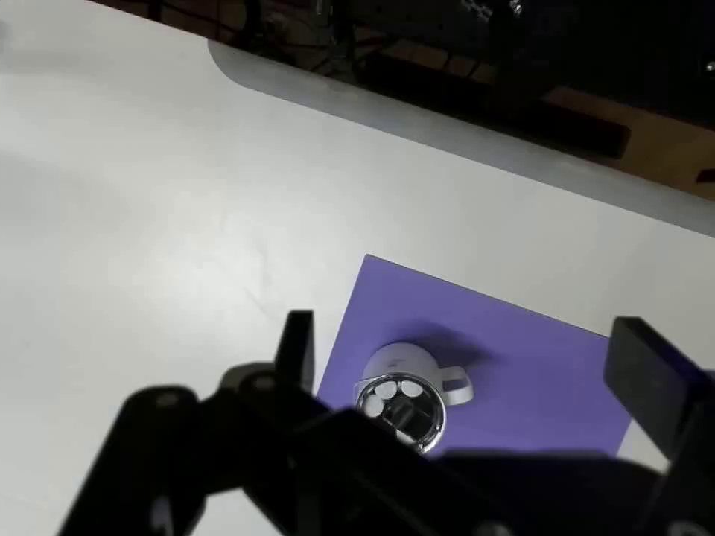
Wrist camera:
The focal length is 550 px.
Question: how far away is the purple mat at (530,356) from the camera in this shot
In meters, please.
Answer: 0.582 m

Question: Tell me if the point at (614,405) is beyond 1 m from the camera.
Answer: nope

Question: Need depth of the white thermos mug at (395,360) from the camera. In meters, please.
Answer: 0.532 m

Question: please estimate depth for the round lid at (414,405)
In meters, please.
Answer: 0.509 m

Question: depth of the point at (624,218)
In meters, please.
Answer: 0.552 m

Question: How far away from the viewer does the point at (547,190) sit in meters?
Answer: 0.554 m

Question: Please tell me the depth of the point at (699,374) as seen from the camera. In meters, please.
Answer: 0.128 m

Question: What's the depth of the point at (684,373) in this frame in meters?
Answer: 0.126 m

